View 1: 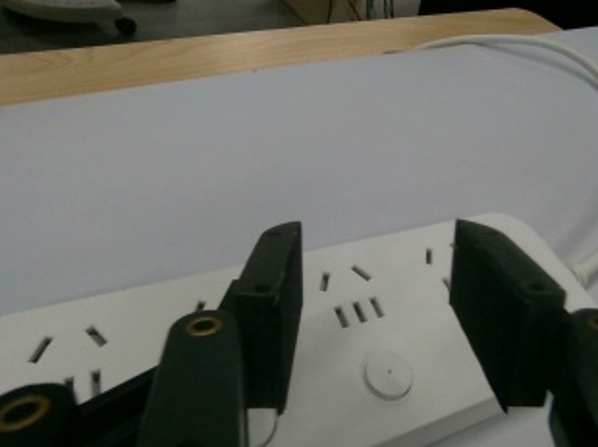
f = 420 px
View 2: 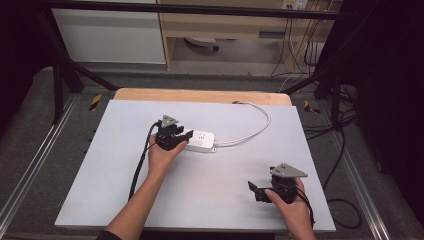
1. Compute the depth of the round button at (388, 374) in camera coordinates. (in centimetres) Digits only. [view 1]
12.3
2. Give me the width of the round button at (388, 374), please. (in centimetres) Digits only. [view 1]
1.4
